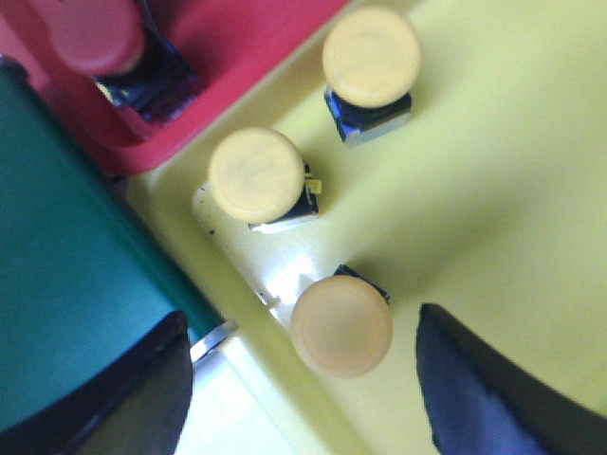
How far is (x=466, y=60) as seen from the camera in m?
0.254

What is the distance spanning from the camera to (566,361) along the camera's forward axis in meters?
0.235

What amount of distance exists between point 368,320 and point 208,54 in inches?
7.08

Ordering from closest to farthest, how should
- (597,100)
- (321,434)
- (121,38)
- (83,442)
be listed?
(83,442) < (121,38) < (321,434) < (597,100)

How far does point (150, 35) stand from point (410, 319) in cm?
18.9

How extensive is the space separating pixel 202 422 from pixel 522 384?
0.708 feet

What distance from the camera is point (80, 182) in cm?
20.1

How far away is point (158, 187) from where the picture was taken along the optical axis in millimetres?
240

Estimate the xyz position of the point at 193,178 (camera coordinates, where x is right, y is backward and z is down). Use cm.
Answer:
(-5.8, -25.6, -2.1)

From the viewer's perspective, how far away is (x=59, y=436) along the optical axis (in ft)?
0.213

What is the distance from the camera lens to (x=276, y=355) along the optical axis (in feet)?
0.770

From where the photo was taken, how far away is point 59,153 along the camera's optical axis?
20.3 cm

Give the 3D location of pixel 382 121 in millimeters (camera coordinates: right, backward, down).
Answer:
(41, -231, -47)

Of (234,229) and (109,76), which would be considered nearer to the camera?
(109,76)

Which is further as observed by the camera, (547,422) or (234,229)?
(234,229)

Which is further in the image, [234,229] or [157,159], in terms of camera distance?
[234,229]

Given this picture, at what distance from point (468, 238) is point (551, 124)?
0.241ft

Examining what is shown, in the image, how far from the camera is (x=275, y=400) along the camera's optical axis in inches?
8.72

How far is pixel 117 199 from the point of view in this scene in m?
0.204

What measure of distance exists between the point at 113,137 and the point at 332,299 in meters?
0.151

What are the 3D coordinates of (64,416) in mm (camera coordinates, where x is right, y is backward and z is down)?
(-35, -70, 30)

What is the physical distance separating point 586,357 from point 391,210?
0.120m

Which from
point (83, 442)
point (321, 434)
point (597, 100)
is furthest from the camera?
point (597, 100)
